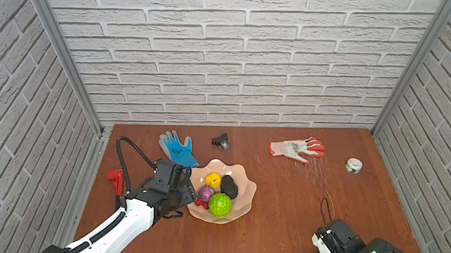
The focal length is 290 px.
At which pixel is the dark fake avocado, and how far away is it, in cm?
(228, 187), 98.8 cm
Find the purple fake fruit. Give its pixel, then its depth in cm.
(206, 192), 98.1 cm
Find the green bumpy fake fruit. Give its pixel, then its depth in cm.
(220, 204), 92.3 cm
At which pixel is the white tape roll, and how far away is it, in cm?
(353, 165), 110.6 cm
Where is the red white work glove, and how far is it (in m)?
(297, 149), 1.181 m
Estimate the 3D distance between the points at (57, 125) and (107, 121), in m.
0.284
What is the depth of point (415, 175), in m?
1.035
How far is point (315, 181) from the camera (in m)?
1.083
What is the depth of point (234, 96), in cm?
115.9
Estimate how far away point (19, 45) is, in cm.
78.3
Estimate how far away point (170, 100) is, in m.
1.174
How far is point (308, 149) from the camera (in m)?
1.173
